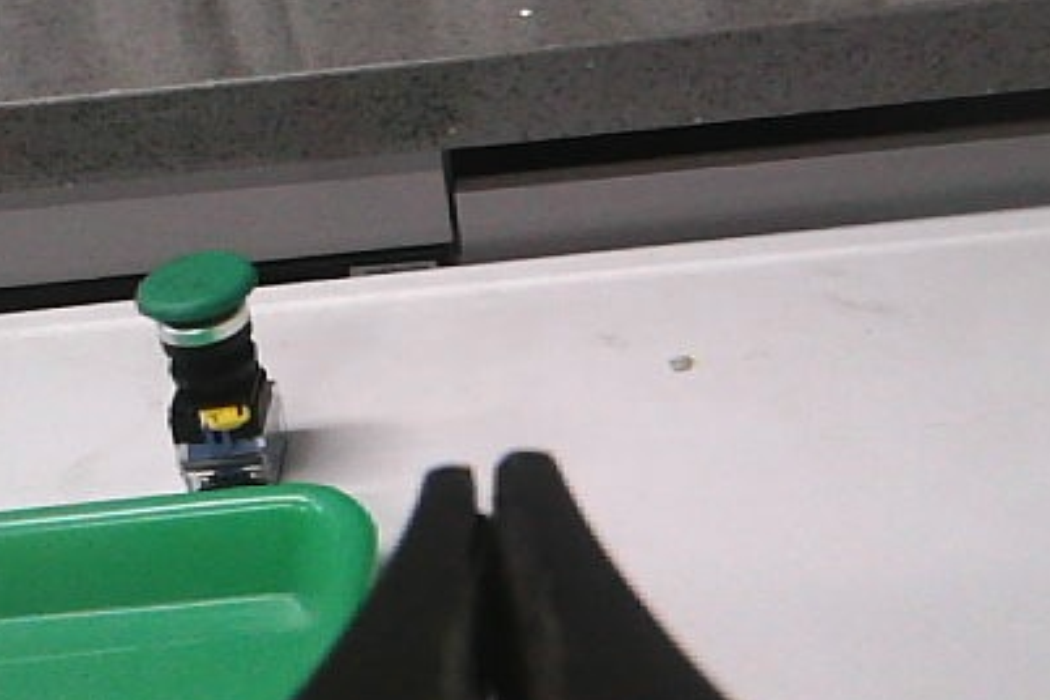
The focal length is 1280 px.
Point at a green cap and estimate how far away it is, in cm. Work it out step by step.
Location: (191, 288)
Endpoints: (142, 311), (251, 267)
Apparent span = √((251 − 142)² + (311 − 267)²) = 118 px
Actual span ≈ 3.7 cm
Distance from the camera = focal length × actual span ÷ apparent span = 1280 × 3.7 ÷ 118 = 40.1 cm
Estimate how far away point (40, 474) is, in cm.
45.8
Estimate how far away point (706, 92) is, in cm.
52.0
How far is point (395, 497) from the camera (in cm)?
42.3
